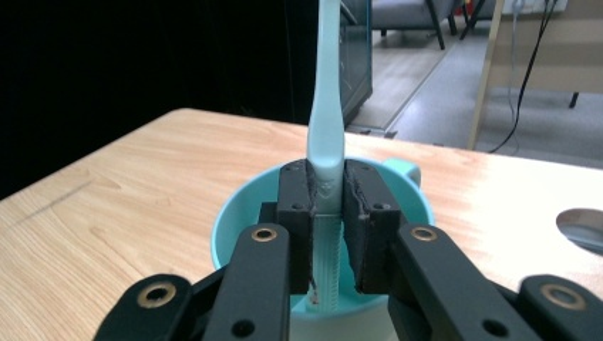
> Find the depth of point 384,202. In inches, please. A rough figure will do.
Close to 3 in.
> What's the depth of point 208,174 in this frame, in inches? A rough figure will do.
About 14 in.
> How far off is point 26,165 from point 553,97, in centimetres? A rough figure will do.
About 244 cm, straight-line.
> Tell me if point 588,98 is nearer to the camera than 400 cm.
Yes.
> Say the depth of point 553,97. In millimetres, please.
Maybe 1794 mm.
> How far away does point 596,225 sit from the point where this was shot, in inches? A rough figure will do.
It's 9 in away.
